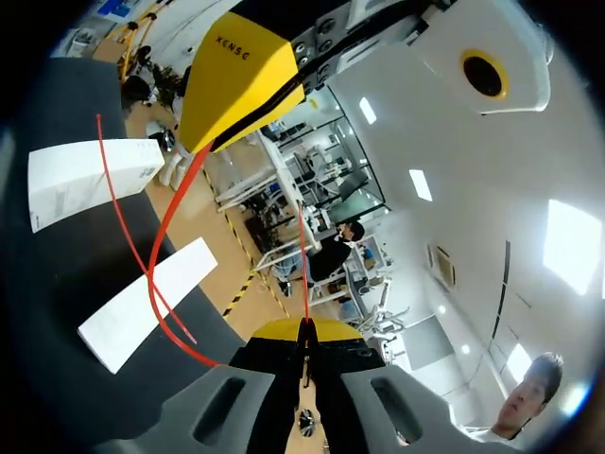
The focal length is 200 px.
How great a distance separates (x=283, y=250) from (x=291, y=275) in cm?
37.6

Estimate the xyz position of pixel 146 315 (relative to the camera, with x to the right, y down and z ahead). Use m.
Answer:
(-0.197, 0.103, 0.167)

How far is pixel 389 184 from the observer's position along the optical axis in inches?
195.72

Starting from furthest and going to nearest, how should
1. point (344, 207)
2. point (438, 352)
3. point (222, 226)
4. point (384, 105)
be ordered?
point (344, 207) → point (438, 352) → point (384, 105) → point (222, 226)

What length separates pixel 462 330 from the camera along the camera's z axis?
2.770 m

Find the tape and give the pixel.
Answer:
(150, 275)

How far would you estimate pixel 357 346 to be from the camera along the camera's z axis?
0.068 metres

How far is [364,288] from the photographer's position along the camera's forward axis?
2.833 m

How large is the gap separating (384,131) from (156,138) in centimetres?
408.5

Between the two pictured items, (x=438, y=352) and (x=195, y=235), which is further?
(x=438, y=352)

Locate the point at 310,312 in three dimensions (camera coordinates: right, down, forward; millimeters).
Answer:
(46, 1279, 2969)

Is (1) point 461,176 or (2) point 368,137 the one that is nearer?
(1) point 461,176

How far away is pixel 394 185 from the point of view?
4705mm

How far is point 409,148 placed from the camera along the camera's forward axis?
301.3 centimetres

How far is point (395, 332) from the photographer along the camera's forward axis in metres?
2.628

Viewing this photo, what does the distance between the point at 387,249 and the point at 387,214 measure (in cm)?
86.2

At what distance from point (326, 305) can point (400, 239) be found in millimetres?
2424

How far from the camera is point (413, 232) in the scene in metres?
4.479
